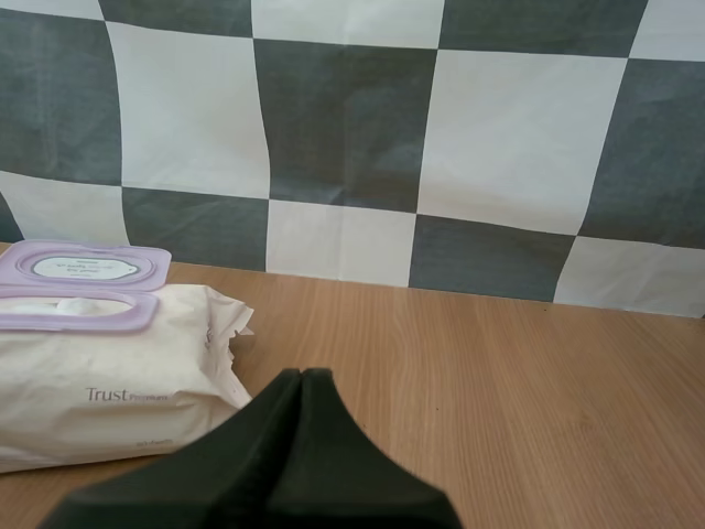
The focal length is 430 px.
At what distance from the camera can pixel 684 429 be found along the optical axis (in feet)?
1.025

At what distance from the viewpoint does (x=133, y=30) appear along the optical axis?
15.08 inches

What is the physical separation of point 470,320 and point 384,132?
198mm

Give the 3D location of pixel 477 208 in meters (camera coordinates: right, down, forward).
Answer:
(0.121, -0.060, 0.423)

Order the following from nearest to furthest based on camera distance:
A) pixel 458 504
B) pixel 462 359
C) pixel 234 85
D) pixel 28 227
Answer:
pixel 458 504 < pixel 462 359 < pixel 234 85 < pixel 28 227

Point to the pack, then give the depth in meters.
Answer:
(111,380), 0.214 meters

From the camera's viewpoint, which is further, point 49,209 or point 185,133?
point 49,209

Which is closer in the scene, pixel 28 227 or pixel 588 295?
pixel 588 295

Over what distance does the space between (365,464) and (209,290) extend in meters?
0.270

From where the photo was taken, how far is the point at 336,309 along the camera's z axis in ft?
1.376

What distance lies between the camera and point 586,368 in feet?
1.205

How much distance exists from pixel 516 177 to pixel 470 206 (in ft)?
0.162

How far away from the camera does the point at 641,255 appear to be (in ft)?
1.379

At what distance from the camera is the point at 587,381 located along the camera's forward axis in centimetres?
35.1

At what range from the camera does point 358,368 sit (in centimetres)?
34.6

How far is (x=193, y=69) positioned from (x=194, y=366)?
11.48 inches

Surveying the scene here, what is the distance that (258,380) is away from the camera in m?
0.324

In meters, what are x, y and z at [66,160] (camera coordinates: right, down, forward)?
(-0.304, -0.114, 0.445)

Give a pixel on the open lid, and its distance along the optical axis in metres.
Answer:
[83,266], 0.316 metres
